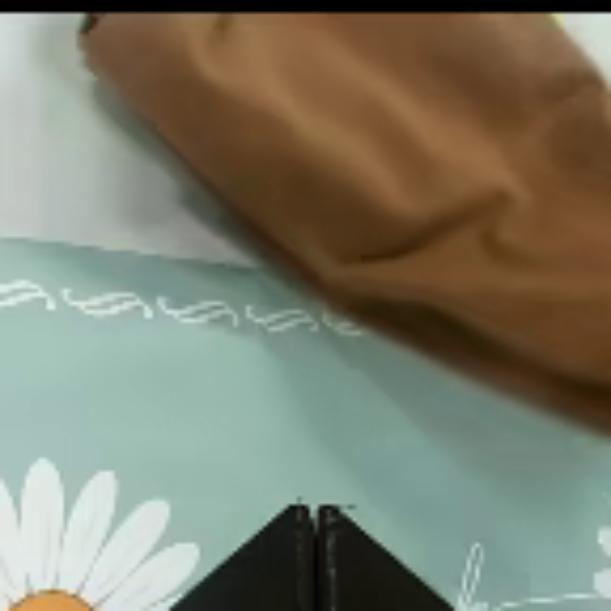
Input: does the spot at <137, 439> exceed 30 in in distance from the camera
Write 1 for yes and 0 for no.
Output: 0
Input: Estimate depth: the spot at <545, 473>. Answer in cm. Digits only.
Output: 44.6
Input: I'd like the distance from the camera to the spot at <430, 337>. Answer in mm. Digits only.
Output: 415
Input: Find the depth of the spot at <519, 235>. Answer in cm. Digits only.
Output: 40.1
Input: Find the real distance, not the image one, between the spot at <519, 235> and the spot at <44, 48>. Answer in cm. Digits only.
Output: 18.8
